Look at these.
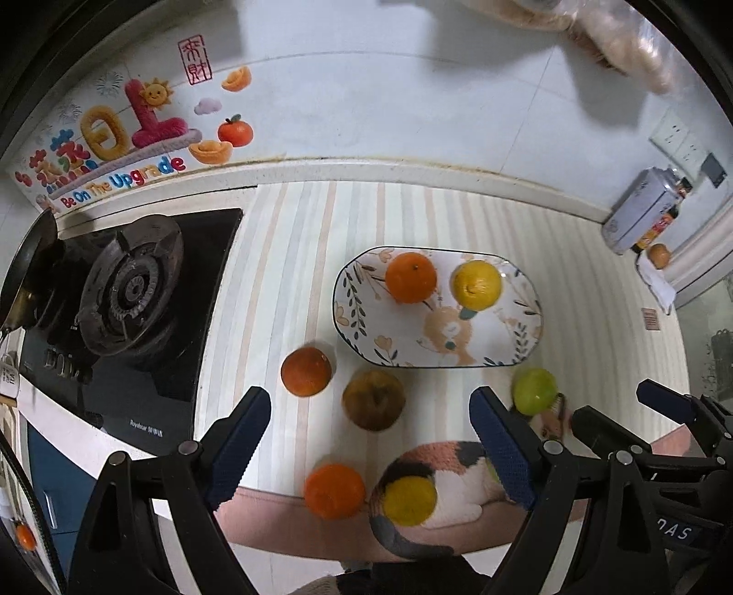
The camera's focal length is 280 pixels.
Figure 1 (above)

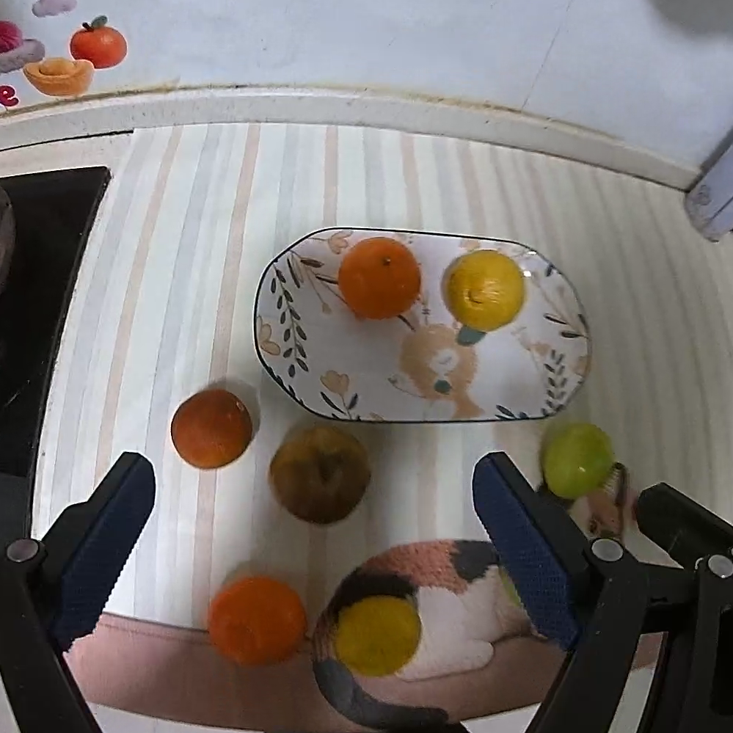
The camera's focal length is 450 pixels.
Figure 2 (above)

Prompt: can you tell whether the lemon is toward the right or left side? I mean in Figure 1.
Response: Right

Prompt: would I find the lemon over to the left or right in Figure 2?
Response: Right

